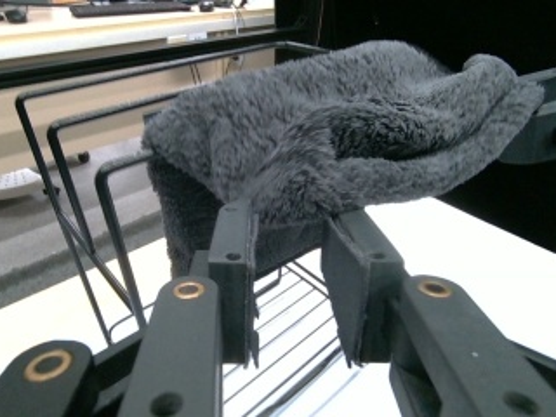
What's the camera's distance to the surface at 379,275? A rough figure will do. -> 7 centimetres
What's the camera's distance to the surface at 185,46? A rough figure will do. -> 106 centimetres
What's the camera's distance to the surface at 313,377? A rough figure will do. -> 35 centimetres
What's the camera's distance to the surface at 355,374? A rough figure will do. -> 36 centimetres
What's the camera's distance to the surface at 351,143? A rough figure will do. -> 12 centimetres
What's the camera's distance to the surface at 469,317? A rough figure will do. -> 6 centimetres
